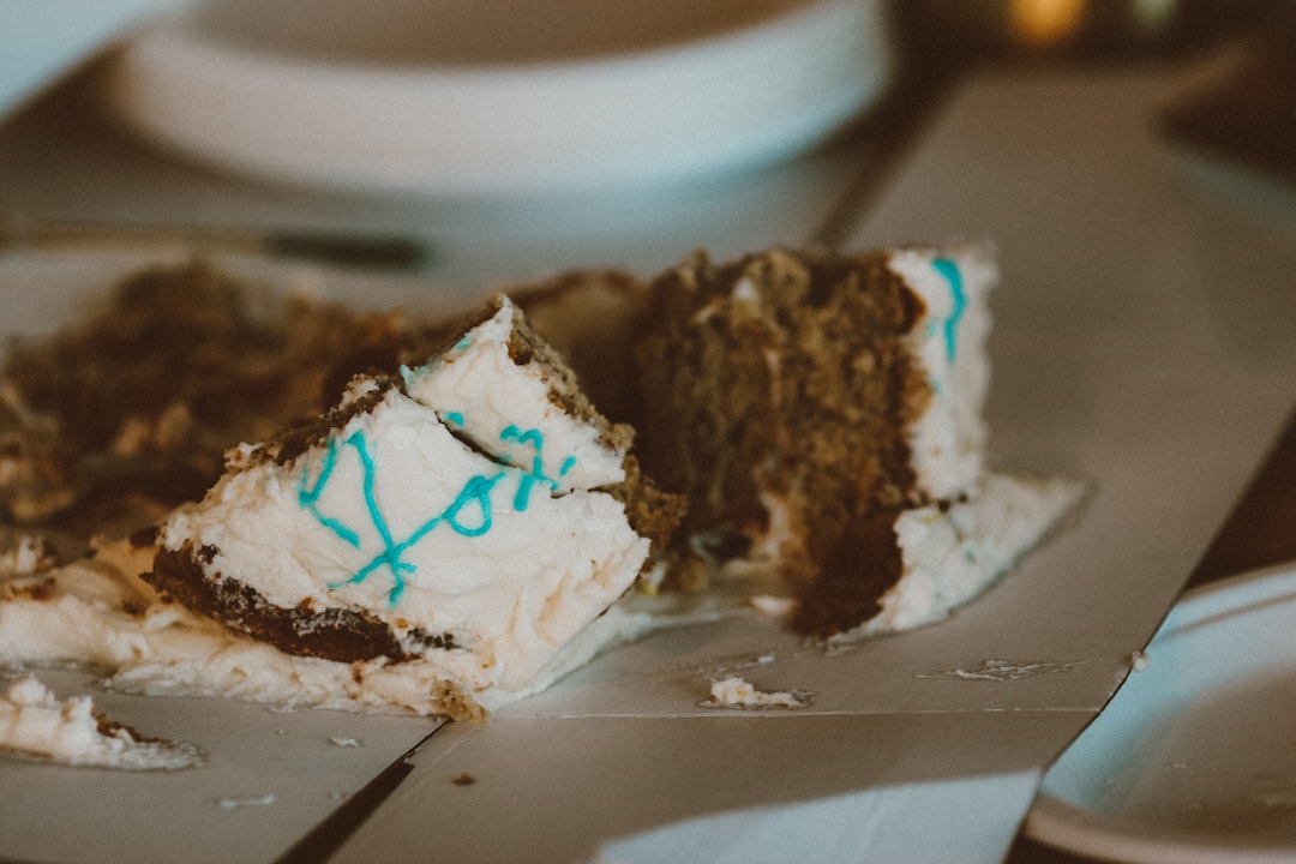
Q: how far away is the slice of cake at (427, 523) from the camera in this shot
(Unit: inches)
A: 14.7 inches
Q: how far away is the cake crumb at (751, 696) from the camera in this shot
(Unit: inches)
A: 15.2 inches
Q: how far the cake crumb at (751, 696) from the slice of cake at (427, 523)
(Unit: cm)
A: 7.0 centimetres
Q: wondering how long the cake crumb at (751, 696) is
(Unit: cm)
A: 1.8 centimetres
